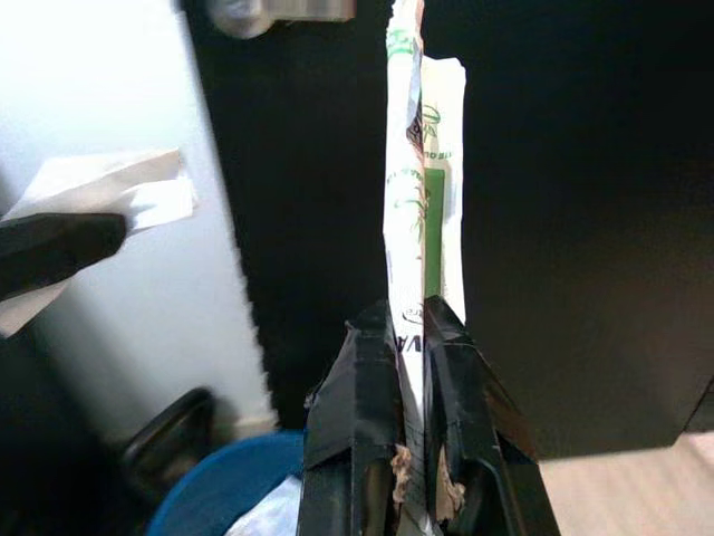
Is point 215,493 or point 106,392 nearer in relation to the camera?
point 215,493

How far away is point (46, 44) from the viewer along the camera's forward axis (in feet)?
1.779

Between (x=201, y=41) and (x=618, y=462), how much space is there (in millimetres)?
1009

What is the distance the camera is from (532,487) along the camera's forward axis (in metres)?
0.064

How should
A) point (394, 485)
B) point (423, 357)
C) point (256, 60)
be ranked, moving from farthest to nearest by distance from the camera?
point (256, 60)
point (423, 357)
point (394, 485)

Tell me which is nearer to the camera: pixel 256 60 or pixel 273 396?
pixel 256 60

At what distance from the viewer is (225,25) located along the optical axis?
436mm

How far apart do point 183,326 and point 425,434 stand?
0.804m

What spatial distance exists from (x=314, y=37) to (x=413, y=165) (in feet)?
1.357

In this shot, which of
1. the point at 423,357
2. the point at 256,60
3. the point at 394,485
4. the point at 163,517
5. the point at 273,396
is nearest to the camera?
the point at 394,485

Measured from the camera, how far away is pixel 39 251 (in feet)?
0.652

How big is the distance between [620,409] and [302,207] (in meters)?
0.708

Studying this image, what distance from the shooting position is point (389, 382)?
0.070 metres

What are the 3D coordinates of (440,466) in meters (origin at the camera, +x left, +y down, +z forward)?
(-0.013, 0.033, 0.072)

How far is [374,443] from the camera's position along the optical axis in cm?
6.2

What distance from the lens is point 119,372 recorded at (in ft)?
2.816

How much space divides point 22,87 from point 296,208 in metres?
0.377

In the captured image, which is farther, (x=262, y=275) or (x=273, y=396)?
(x=273, y=396)

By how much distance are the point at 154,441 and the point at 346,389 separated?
2.657 feet

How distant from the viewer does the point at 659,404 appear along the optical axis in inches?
33.17

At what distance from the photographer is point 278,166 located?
0.524 meters

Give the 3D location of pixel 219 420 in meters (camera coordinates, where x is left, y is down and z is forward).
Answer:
(0.282, 0.324, 0.924)

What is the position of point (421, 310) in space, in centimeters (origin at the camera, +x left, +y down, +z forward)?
(-1.2, 0.9, 8.5)
